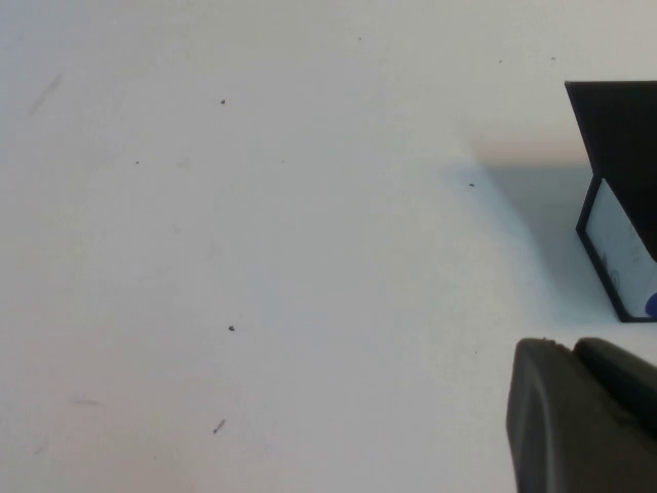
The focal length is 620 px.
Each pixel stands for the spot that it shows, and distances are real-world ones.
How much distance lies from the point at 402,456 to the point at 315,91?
0.31 metres

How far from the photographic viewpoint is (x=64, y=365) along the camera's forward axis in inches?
11.90

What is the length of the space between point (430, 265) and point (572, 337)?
3.14 inches

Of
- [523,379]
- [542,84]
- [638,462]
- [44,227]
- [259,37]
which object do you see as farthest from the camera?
[259,37]

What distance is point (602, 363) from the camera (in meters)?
0.10

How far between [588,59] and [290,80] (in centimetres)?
23.6

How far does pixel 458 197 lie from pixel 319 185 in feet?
0.28

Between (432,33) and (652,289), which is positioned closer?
(652,289)

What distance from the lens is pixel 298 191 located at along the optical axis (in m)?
0.39

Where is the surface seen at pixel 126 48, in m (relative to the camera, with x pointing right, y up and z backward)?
(-0.174, 0.181, -0.548)

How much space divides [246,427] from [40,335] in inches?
4.89

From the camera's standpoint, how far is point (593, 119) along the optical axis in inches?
12.27

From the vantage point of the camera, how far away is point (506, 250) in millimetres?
342

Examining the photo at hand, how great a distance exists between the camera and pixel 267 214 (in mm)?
377

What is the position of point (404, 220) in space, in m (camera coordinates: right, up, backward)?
(0.048, 0.020, -0.366)

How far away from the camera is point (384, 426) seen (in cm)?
26.7

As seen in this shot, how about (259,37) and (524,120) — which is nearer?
(524,120)

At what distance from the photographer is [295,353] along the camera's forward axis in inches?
11.77

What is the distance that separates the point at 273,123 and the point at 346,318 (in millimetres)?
194

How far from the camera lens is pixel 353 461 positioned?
25.7cm

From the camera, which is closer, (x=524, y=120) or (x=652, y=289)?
(x=652, y=289)

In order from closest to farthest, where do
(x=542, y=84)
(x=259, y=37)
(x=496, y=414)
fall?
(x=496, y=414) < (x=542, y=84) < (x=259, y=37)

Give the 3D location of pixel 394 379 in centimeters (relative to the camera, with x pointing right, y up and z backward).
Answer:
(3.2, -5.7, -28.5)
